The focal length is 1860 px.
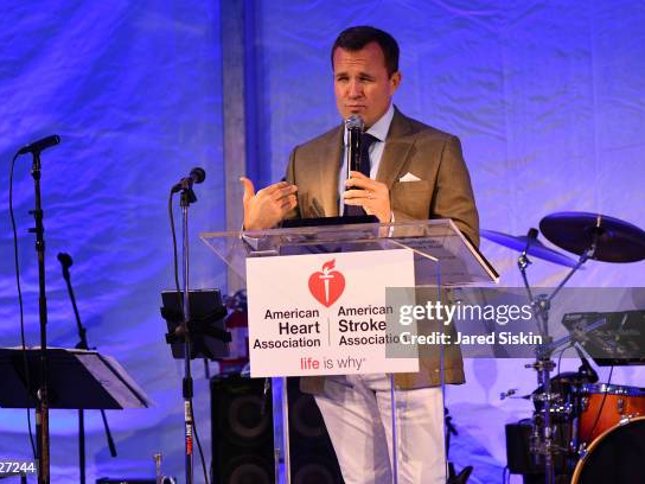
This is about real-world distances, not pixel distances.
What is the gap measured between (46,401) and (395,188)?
2.29 metres

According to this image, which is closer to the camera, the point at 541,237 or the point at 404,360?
the point at 404,360

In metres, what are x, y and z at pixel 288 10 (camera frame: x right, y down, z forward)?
(-0.22, -1.48, 11.83)

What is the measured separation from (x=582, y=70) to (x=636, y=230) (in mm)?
1812

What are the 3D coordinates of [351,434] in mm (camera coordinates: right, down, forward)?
(89, 589, 5672)

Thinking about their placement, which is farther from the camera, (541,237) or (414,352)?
(541,237)

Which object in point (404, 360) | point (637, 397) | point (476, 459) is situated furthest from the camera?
point (476, 459)

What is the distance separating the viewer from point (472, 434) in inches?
434

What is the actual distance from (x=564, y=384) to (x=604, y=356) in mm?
251

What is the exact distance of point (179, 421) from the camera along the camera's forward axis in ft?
38.0

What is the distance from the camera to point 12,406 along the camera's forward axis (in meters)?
9.04

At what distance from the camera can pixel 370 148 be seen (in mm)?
6817

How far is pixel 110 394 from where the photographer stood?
28.4 feet

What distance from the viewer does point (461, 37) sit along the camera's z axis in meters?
11.4

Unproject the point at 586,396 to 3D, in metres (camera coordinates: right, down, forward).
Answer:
(1.34, 0.78, 9.42)

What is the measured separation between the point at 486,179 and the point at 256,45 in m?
1.79

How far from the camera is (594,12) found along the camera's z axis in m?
11.1

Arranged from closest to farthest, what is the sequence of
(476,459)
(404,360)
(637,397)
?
1. (404,360)
2. (637,397)
3. (476,459)

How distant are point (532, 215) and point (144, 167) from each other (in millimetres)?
2492

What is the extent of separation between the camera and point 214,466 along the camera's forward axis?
9.90 metres

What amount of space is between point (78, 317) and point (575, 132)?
3159mm

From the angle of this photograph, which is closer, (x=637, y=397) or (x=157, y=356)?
(x=637, y=397)

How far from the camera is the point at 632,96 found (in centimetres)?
1099
